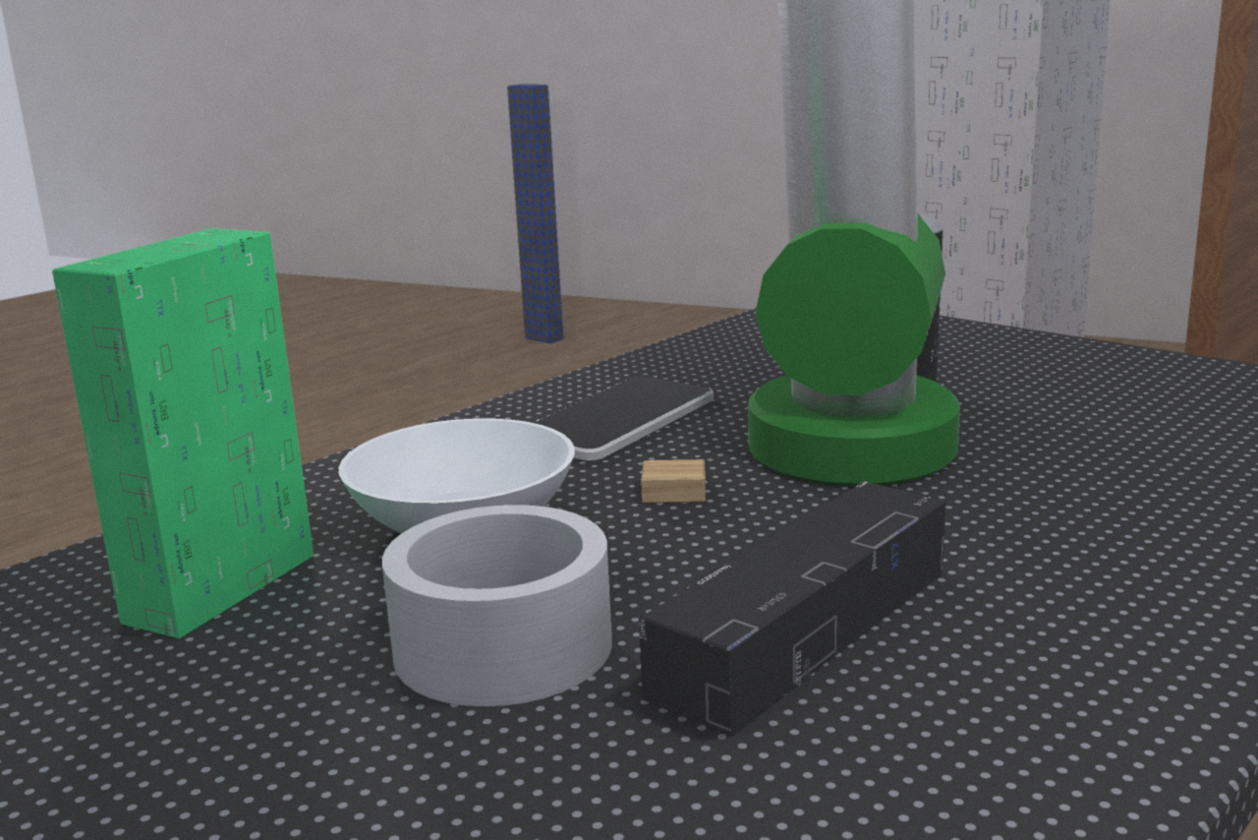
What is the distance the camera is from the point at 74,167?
5441 mm

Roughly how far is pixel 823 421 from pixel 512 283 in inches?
156.75

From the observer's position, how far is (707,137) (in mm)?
4127

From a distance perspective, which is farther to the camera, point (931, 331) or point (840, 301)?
point (931, 331)

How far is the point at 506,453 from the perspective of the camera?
0.736 metres

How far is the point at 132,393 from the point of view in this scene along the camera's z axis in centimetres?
54.5

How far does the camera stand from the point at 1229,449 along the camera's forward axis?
2.470ft

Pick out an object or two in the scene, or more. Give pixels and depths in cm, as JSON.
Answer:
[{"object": "phone", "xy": [625, 414], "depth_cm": 83.3}]

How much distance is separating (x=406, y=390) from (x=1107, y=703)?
124.71 inches

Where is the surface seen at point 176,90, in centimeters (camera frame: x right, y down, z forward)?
(-180.4, -131.4, 505.4)

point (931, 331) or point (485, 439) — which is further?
point (931, 331)

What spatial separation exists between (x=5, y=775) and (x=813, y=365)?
443 mm

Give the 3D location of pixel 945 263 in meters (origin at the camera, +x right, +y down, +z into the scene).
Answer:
(0.612, -0.303, 2.449)

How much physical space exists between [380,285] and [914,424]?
4.285 metres

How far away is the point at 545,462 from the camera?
2.349 feet

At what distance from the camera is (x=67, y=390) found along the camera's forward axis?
3.683 meters

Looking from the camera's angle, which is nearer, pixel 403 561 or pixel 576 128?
pixel 403 561

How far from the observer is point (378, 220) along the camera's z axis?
4815mm
